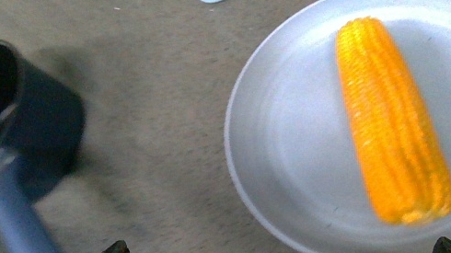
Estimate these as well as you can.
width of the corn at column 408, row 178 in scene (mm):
48
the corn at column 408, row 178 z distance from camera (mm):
211
